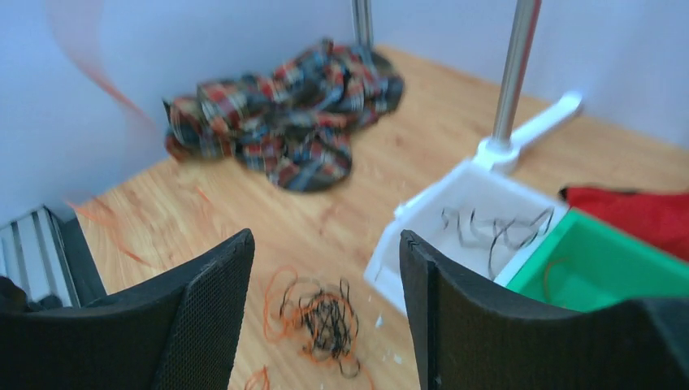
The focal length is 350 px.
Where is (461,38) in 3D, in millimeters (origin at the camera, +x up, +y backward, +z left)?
(292, -657, -227)

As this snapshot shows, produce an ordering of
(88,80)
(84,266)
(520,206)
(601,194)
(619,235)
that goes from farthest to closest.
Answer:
(88,80), (84,266), (601,194), (520,206), (619,235)

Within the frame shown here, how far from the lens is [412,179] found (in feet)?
1.69

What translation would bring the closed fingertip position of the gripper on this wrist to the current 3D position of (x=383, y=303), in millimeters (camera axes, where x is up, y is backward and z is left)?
(-103, -239, -53)

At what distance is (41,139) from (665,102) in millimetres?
907

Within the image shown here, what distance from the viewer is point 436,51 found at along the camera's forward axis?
718mm

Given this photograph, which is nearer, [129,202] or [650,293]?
[650,293]

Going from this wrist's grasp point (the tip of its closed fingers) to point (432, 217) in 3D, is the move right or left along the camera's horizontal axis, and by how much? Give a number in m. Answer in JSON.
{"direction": "right", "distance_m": 0.112}

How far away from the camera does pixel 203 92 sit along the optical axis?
562 millimetres

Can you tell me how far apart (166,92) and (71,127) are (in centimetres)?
15.5

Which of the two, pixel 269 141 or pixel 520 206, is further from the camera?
pixel 269 141

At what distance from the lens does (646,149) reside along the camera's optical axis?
0.49 metres

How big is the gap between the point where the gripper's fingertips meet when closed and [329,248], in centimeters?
30.4

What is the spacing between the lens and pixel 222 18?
61.4 centimetres

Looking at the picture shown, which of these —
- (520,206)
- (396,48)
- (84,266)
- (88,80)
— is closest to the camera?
(520,206)

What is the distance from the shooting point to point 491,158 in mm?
483

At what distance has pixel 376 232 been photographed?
0.46 meters

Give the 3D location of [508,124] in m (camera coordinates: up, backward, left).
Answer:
(0.089, -0.454, -0.218)

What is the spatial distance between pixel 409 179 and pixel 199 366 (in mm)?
450

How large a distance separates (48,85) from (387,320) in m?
0.58

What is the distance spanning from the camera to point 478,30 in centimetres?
62.2

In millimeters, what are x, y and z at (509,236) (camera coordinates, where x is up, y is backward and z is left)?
(-49, -395, -190)

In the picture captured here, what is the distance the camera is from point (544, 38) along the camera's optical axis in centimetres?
54.5

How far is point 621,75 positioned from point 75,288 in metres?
0.82

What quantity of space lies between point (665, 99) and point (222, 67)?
0.70 metres

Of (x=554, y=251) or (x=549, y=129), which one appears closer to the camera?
(x=554, y=251)

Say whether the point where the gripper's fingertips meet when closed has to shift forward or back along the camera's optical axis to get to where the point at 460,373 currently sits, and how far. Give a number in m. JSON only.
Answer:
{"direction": "back", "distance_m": 0.073}
